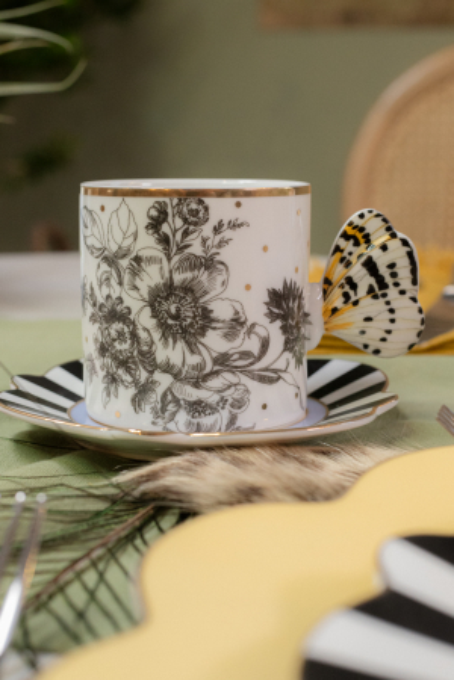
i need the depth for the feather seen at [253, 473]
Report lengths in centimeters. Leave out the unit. 33.1
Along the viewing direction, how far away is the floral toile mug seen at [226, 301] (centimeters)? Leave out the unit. 39.1
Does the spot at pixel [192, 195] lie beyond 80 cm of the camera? nope
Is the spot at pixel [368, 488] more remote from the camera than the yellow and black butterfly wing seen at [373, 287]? nope
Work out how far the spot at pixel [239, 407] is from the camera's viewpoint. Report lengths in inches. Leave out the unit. 15.8
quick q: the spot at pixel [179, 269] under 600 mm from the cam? yep
